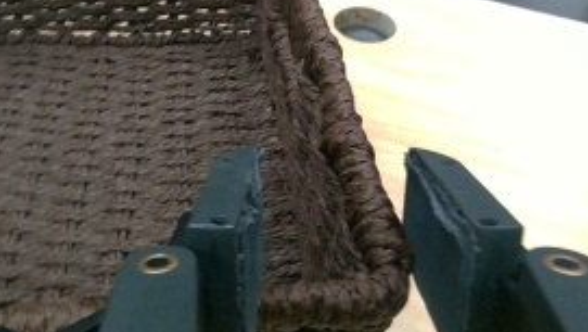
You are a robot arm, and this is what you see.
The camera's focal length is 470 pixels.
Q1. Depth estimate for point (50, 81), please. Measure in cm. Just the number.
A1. 29.4

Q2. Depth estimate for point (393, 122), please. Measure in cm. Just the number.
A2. 30.0

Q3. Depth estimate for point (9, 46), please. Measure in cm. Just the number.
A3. 31.3

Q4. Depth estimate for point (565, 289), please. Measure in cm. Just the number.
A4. 6.3

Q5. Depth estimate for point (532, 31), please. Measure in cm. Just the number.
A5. 37.8

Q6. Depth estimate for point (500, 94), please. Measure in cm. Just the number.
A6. 32.5

